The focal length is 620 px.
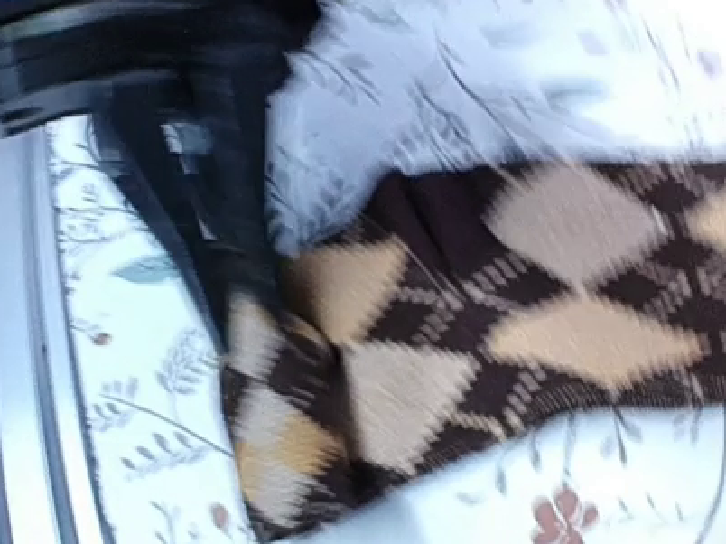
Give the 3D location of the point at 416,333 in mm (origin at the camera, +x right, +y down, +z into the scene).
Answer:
(14, 17, 166)

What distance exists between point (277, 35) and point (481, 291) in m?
0.09

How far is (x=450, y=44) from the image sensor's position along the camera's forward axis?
249 mm

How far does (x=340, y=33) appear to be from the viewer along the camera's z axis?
0.905 ft

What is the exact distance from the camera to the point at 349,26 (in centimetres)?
27.8

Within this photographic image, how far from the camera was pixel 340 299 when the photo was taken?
0.577 feet

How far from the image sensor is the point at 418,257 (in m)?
0.17

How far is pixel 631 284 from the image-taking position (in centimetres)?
15.7

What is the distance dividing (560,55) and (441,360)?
0.14 metres

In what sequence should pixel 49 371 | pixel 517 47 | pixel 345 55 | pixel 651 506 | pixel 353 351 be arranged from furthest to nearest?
pixel 345 55 > pixel 517 47 > pixel 49 371 > pixel 353 351 > pixel 651 506

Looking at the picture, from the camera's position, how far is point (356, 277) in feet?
0.58

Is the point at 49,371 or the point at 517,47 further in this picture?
the point at 517,47

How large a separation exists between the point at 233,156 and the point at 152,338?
90 mm

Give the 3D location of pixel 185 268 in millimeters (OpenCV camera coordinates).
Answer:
(-45, -1, 150)

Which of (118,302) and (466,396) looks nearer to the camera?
(466,396)

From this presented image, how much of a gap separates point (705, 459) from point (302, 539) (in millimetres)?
109

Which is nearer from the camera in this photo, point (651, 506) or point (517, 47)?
point (651, 506)

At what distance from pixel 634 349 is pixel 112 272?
0.19 m

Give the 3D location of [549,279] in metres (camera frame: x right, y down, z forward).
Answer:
(0.051, 0.002, 0.163)

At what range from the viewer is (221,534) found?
16.1 cm

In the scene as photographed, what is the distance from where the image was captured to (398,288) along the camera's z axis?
0.17 m

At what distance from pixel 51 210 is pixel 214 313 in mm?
162

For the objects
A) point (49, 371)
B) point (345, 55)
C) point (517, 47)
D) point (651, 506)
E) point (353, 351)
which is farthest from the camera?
point (345, 55)
